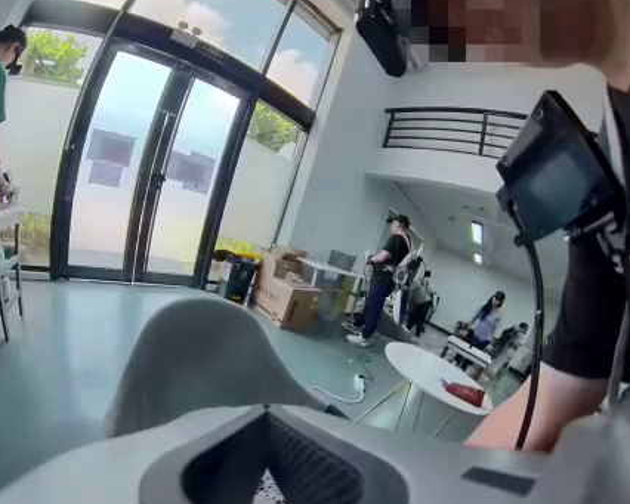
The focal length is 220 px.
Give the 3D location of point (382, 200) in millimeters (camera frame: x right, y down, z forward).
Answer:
(1207, -937, 4095)

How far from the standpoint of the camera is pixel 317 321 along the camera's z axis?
2.75 m

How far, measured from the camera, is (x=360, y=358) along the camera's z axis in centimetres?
214.0

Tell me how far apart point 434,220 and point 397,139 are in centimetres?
260.4

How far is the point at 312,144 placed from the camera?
9.393 ft

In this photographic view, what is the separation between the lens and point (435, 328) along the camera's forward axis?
6298mm

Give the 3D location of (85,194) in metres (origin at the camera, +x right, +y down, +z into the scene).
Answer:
(-1.940, -0.627, 1.342)

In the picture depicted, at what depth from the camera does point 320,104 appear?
114.02 inches

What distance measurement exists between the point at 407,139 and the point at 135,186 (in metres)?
3.64

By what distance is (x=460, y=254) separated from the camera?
20.851 feet

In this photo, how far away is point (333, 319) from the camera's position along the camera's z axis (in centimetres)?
303.7

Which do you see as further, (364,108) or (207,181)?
(364,108)

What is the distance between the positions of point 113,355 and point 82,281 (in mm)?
1167

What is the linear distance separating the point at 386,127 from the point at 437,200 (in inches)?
61.93

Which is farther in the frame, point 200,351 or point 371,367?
point 371,367

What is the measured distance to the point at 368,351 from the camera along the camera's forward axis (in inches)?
95.58

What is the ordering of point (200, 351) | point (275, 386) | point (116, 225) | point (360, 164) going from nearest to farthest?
1. point (200, 351)
2. point (275, 386)
3. point (116, 225)
4. point (360, 164)

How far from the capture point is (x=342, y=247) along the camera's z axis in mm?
3630

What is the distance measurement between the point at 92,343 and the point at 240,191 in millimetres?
2103

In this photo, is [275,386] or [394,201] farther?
[394,201]

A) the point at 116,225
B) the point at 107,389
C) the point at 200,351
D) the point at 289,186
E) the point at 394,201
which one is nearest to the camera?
the point at 200,351

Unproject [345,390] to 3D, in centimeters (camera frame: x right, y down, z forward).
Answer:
(26.2, 101.2, 146.8)

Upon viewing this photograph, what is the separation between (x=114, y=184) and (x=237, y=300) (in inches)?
70.06
